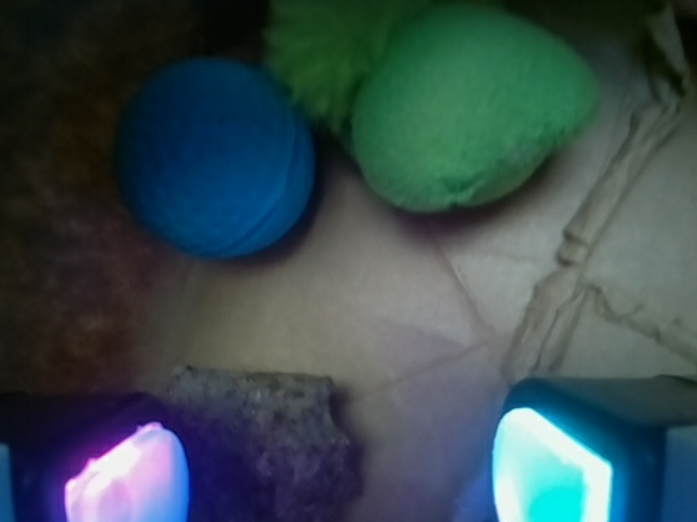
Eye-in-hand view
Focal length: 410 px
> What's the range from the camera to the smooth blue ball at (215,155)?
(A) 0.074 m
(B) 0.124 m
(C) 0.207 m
(A)
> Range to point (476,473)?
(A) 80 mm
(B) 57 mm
(A)
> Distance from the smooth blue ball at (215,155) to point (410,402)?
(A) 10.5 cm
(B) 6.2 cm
(B)
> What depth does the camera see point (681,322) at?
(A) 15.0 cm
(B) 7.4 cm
(B)
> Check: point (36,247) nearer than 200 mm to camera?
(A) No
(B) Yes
(B)
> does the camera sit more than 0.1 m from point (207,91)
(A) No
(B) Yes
(A)
